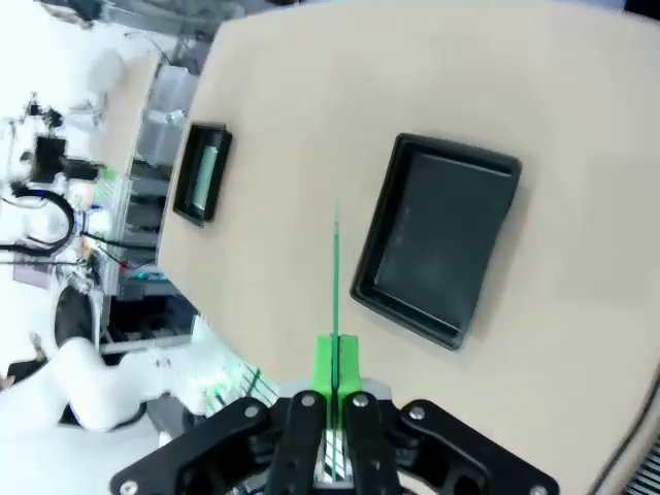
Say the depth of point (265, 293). roughly 55.5 cm
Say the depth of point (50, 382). roughly 55.2 cm
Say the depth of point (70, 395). roughly 56.3 cm
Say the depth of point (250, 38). roughly 62.0 cm
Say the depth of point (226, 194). roughly 63.3 cm
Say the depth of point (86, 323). roughly 154.9 cm
